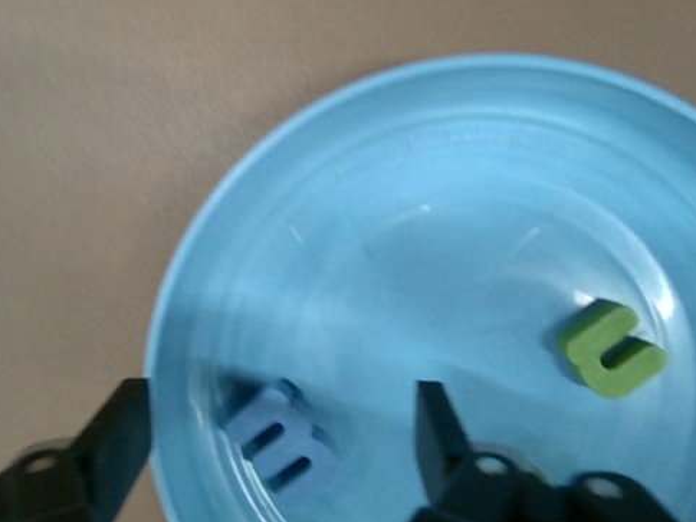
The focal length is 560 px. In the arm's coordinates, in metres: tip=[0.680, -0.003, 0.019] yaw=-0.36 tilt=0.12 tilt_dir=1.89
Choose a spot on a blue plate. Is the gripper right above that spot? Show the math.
Blue plate: pixel (419, 232)
Going straight down, the gripper lands at: (286, 407)
Error right in the picture ≈ 0.043 m
Error up in the picture ≈ 0.054 m
Picture right, in the arm's axes = (cos(yaw), sin(yaw)) = (cos(-0.36), sin(-0.36)) = (0.936, -0.352)
Picture up, in the arm's axes = (-sin(yaw), cos(yaw)) = (0.352, 0.936)
Move = error right * picture right + error up * picture up = 0.043 * (0.936, -0.352) + 0.054 * (0.352, 0.936) = (0.059, 0.035) m
Goal = tip + move = (0.680, -0.003) + (0.059, 0.035) = (0.739, 0.032) m
Length of the move = sqrt(0.059^2 + 0.035^2) = 0.069 m
Lined up (within 0.02 m)? 0.069 >= 0.02, so no
